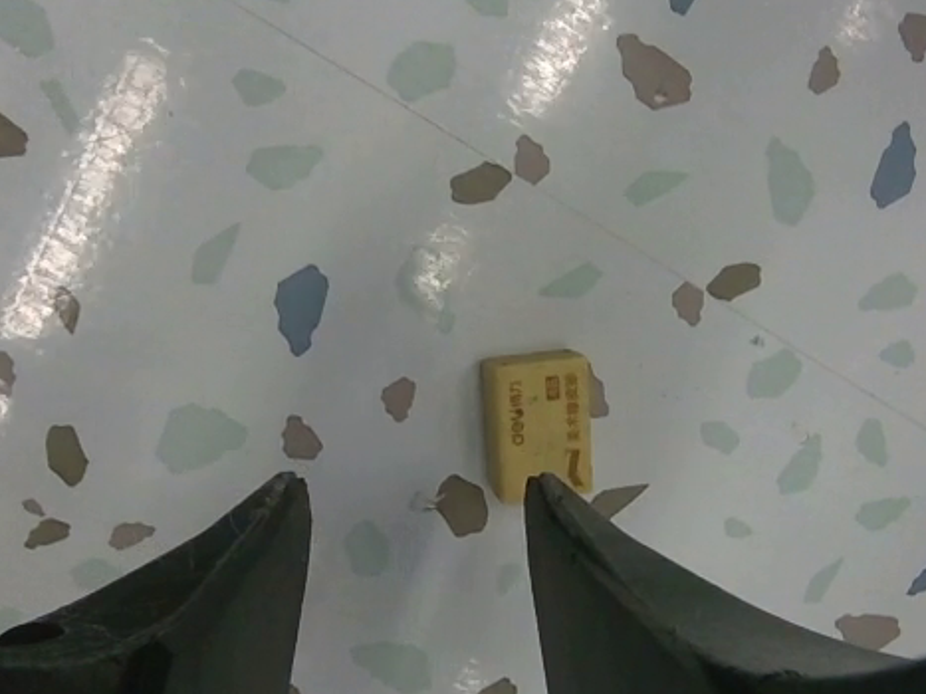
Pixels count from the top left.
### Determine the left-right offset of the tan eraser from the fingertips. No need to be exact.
That's 3 cm to the right.

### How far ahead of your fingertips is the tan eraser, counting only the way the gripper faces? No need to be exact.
Around 3 cm forward.

